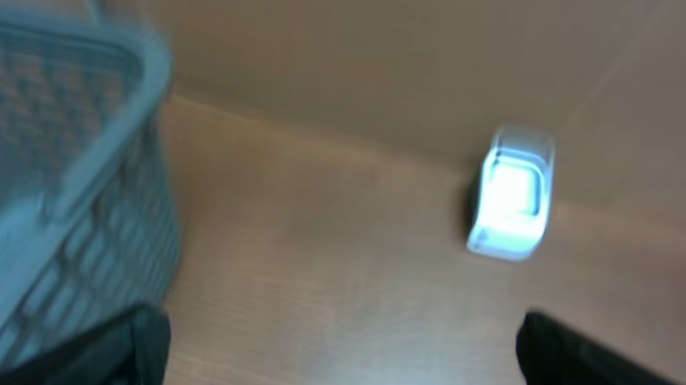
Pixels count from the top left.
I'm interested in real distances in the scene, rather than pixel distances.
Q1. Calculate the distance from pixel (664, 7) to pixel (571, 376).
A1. They're about 48.8 cm apart.

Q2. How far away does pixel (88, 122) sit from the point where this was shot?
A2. Somewhere near 38.4 cm.

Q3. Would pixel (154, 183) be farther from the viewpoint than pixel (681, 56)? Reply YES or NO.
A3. NO

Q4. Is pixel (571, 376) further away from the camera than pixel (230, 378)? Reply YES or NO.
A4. NO

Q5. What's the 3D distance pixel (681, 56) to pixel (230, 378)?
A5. Approximately 61.9 cm.

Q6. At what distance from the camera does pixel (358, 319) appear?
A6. I'd estimate 43.8 cm.

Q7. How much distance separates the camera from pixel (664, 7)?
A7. That's 39.1 cm.

